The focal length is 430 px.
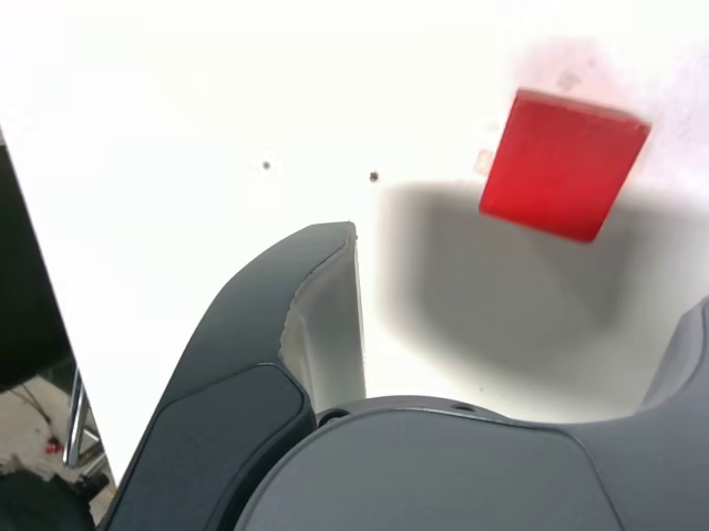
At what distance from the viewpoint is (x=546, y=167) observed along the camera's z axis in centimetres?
14.7

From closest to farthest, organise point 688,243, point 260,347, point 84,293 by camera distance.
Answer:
point 260,347 → point 688,243 → point 84,293

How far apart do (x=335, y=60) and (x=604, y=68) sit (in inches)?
4.10

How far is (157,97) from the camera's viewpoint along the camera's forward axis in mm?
227

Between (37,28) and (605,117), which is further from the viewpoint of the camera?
(37,28)

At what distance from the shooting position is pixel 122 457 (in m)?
0.410

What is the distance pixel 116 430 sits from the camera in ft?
1.288

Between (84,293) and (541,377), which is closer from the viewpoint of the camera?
(541,377)

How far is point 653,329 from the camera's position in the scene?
0.182m

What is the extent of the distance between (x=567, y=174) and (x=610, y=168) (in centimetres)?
1.3

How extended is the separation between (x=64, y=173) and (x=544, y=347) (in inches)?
11.89

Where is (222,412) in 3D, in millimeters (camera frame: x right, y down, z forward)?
(-20, 23, 68)

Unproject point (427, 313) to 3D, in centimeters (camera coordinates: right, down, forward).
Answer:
(3.8, 2.4, 22.0)

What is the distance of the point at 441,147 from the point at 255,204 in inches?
4.05

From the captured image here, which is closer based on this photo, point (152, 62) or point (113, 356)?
point (152, 62)

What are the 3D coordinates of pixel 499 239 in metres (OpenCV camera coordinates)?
(0.065, -0.012, 0.191)

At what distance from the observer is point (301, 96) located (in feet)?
0.648

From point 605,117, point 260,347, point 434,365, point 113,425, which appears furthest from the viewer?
point 113,425

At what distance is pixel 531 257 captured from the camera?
189 millimetres

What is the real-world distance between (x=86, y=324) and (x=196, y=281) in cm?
13.3

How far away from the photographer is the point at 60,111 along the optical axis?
0.256 m

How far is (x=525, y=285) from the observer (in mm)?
195

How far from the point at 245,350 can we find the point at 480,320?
0.156 m
